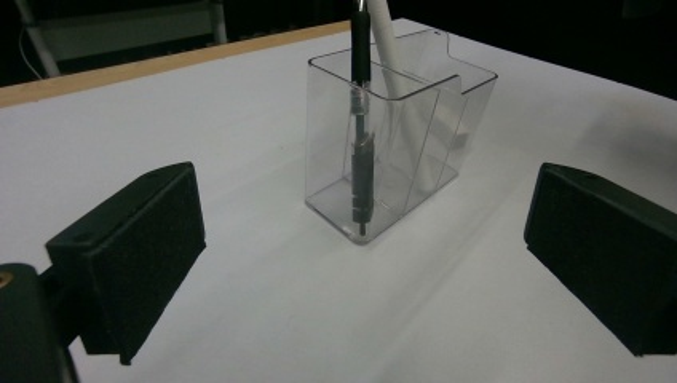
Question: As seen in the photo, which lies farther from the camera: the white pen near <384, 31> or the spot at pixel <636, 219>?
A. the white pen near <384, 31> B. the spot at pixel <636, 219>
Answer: A

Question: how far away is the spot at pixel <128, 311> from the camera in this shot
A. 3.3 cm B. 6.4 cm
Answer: B

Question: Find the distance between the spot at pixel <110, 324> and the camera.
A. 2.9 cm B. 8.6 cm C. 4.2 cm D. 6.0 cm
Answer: D

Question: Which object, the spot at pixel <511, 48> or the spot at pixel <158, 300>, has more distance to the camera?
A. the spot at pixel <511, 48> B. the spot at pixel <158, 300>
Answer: A

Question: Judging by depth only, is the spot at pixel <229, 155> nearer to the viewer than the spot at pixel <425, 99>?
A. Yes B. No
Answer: B

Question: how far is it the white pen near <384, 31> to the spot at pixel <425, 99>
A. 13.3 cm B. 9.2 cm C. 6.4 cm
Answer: C

